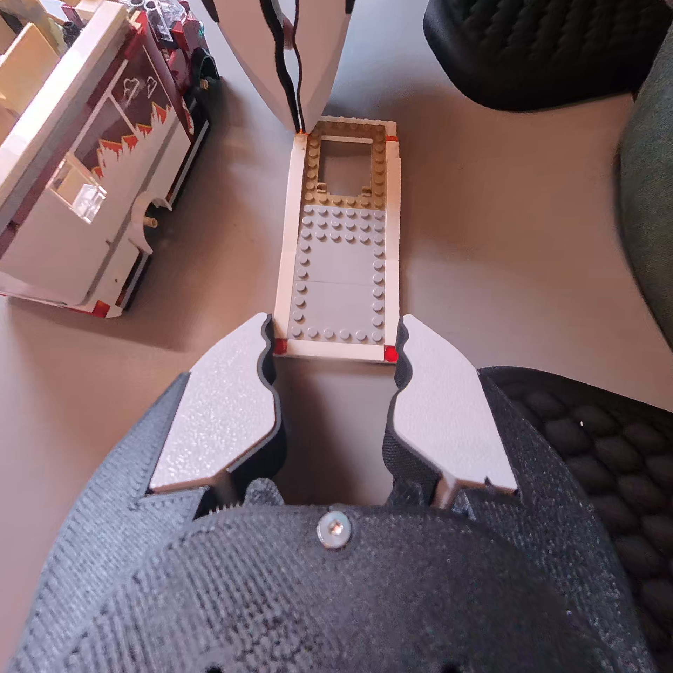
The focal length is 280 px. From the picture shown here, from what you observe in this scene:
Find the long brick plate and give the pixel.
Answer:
[340, 262]

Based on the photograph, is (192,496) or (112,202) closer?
(192,496)

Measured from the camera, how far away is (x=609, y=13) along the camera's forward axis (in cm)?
20.0

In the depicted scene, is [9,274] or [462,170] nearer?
[9,274]

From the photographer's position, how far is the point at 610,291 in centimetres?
16.2

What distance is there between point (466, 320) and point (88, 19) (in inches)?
8.11

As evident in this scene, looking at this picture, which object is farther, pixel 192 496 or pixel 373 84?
pixel 373 84

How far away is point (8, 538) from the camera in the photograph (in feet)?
0.380

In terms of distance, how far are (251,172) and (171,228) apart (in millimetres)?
59

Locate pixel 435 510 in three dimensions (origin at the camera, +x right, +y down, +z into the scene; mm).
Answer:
(18, 32, 52)

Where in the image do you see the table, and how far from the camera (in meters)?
[491,255], 0.165 meters

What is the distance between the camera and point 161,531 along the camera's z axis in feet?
0.173

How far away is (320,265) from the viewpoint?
15.2 centimetres

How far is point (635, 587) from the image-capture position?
106 millimetres

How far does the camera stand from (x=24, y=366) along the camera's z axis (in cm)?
13.5

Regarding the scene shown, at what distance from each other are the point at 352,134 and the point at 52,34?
0.479 feet

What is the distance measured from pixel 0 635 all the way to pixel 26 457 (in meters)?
0.063

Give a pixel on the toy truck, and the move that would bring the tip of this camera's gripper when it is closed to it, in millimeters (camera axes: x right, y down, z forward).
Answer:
[83,175], offset (-96, -53, -36)

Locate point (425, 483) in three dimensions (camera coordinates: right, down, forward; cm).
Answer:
(2.1, 3.5, 6.7)

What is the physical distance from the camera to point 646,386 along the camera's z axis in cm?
14.7
